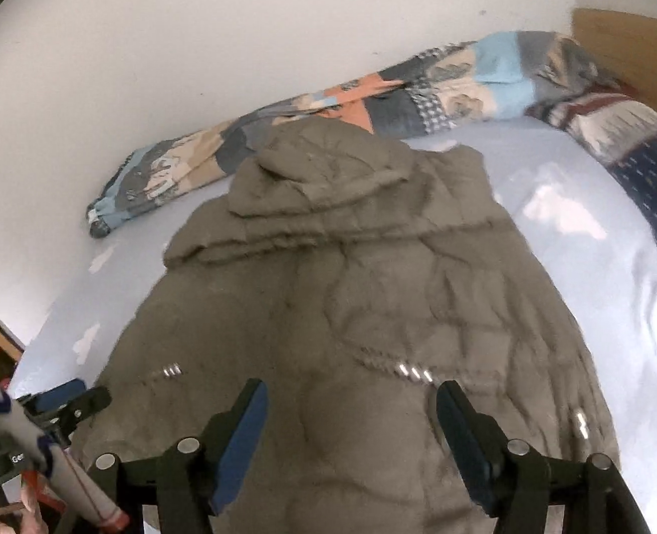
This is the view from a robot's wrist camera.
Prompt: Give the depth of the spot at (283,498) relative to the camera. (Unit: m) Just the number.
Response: 0.169

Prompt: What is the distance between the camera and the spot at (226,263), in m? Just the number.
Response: 0.406

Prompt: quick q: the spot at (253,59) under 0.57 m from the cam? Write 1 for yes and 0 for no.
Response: 0

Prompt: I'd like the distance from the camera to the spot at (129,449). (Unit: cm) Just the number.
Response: 22.9

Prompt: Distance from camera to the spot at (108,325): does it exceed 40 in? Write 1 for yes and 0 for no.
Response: 0

